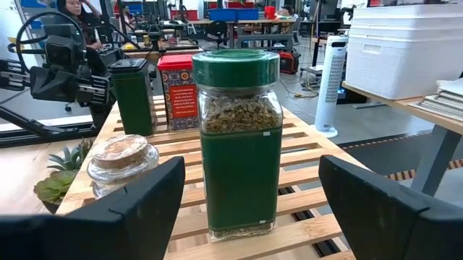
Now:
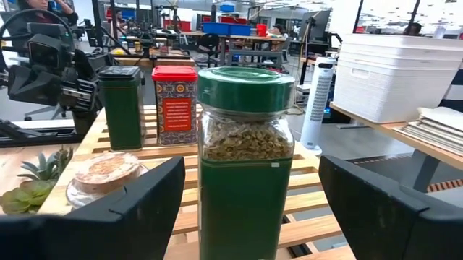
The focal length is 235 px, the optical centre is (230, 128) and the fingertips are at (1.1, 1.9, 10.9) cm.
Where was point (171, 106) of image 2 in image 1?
[177, 93]
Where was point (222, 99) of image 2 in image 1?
[214, 78]
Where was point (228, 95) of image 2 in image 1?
[219, 74]
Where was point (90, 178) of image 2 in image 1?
[106, 156]
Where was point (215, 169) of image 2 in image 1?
[214, 140]
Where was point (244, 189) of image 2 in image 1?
[241, 157]
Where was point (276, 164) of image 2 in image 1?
[267, 133]
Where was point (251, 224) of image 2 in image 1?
[251, 189]
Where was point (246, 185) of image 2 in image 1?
[242, 153]
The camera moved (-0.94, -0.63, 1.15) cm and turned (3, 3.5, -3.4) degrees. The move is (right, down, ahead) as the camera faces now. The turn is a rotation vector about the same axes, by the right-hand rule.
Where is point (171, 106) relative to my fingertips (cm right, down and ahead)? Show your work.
In image 1: (177, 93)
Lens distortion: small
With the camera's turn undone = (177, 93) rotated by (-3, -3.5, 3.4) degrees = (164, 102)
Disparity in x = 164 − 171 = -7 px, too small to triangulate
Estimated depth ≈ 24.6 cm
Right of the camera = (x − centre x) × depth ÷ focal length = (171 − 230) × 24.6 ÷ 235 = -6.2 cm
Down from the camera = (y − centre y) × depth ÷ focal length = (106 − 128) × 24.6 ÷ 235 = -2.3 cm
Offset = (right, down, depth) − fingertips = (-6.2, -2.3, 24.6) − (1.1, 1.9, 10.9) = (-7.3, -4.2, 13.7) cm
Would the fingertips close on that exact spot? no
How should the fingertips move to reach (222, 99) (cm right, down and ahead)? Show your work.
In image 1: (214, 78)
Lens distortion: small
With the camera's turn undone = (214, 78) rotated by (-3, -3.5, 3.4) degrees = (202, 89)
Disparity in x = 202 − 222 = -20 px
Pixels from centre = 202 − 230 = -28 px
Depth = (focal length × move right − pixels from centre × move ahead) ÷ disparity = (235 × (-0.94) − (-28) × 1.15) ÷ (-20) = (-220.9 − (-32.2)) ÷ (-20) = -188.7 ÷ (-20) = 9.4 cm
Right of the camera = (x − centre x) × depth ÷ focal length = (222 − 230) × 9.4 ÷ 235 = -0.3 cm
Down from the camera = (y − centre y) × depth ÷ focal length = (99 − 128) × 9.4 ÷ 235 = -1.2 cm
Offset = (right, down, depth) − fingertips = (-0.3, -1.2, 9.4) − (1.1, 1.9, 10.9) = (-1.4, -3.1, -1.5) cm
Would the fingertips close on that exact spot? no
